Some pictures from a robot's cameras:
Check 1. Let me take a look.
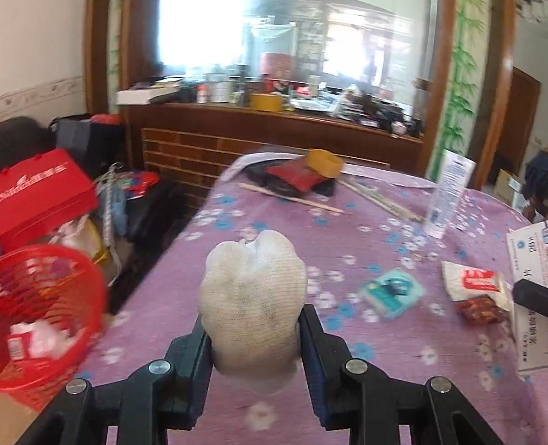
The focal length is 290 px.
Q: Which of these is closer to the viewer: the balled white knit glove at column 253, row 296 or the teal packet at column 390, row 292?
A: the balled white knit glove
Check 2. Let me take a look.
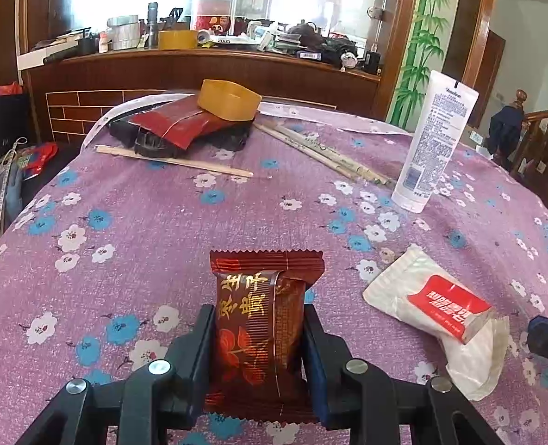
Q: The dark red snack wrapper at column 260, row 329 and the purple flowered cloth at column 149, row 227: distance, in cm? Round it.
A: about 16 cm
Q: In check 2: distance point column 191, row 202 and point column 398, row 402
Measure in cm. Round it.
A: about 23 cm
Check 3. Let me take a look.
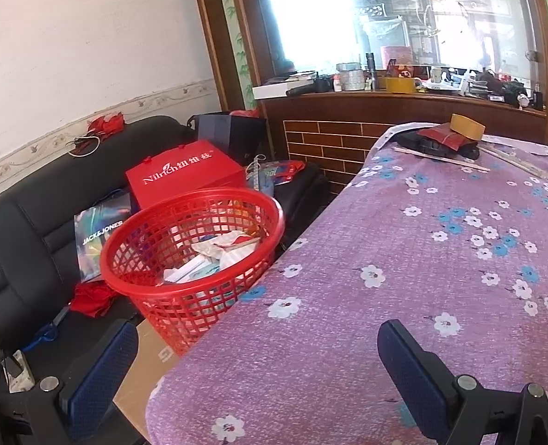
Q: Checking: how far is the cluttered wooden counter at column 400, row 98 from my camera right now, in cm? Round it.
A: about 82 cm
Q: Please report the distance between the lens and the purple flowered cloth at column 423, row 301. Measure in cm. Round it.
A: about 20 cm
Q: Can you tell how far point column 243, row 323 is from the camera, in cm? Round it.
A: about 21 cm
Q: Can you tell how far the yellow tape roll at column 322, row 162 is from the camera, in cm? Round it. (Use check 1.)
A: about 53 cm
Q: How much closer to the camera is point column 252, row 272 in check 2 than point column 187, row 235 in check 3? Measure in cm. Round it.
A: 27 cm
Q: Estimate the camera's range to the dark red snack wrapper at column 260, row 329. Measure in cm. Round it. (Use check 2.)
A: about 9 cm
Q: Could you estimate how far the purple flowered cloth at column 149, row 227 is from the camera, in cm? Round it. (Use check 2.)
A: about 22 cm
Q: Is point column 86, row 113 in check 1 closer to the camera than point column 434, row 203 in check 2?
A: no
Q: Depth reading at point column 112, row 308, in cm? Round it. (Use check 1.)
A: about 66 cm
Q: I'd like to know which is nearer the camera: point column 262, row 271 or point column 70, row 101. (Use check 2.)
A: point column 262, row 271
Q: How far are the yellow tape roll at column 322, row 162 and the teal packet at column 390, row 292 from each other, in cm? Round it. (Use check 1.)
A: about 30 cm
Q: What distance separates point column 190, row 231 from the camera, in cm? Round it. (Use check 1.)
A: about 40 cm
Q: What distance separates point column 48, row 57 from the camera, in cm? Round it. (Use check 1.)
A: about 91 cm
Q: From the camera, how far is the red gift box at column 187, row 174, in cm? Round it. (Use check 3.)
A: about 89 cm
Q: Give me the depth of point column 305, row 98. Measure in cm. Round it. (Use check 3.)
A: about 107 cm
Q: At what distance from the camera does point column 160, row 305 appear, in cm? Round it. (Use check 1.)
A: about 27 cm
